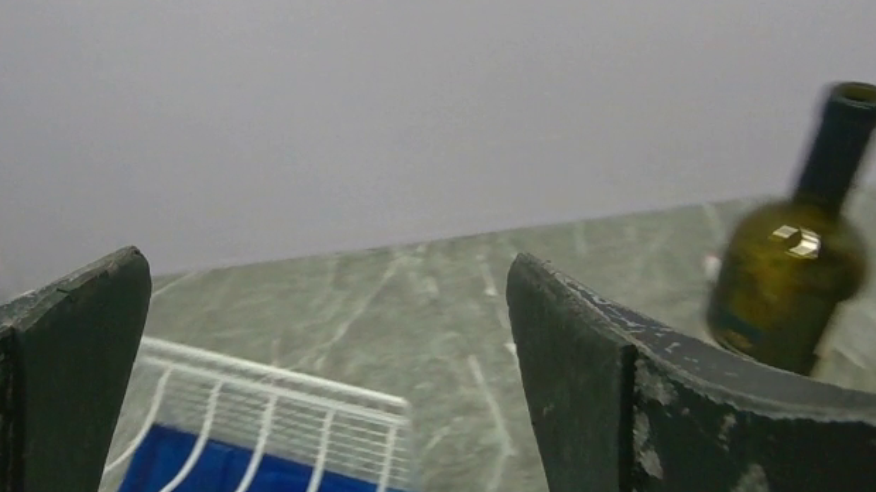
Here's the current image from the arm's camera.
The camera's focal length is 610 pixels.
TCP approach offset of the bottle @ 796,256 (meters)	0.111
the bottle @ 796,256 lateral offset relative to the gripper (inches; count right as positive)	10.3
